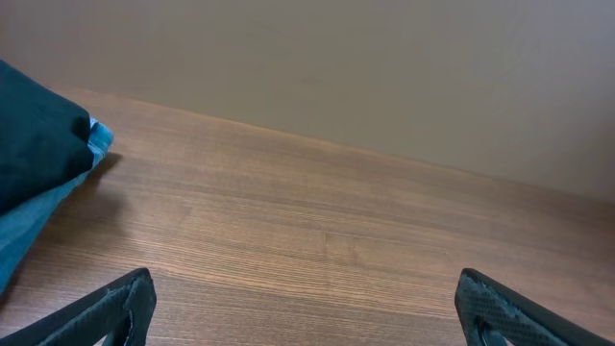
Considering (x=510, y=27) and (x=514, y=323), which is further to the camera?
(x=510, y=27)

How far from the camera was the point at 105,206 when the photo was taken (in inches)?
13.11

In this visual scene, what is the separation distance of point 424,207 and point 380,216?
9.7cm

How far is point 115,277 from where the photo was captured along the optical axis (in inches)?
10.52

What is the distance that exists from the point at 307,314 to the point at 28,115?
285 millimetres

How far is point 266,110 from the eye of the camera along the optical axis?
58.7 cm

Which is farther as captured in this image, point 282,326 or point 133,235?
point 133,235

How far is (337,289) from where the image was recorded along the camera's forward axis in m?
0.315

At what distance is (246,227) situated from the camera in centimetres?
35.9

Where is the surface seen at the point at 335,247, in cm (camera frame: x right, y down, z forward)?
(3.3, 8.7, 36.7)

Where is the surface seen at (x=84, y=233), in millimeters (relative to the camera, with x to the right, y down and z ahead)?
(-216, 57, 298)

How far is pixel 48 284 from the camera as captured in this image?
9.72 inches

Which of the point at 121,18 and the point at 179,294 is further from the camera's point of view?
the point at 121,18

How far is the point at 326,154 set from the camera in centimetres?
57.0

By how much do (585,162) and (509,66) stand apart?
1.024 feet

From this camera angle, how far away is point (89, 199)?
33.6 centimetres

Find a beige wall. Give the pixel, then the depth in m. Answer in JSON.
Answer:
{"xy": [384, 67], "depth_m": 0.551}

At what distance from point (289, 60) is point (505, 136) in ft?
1.505
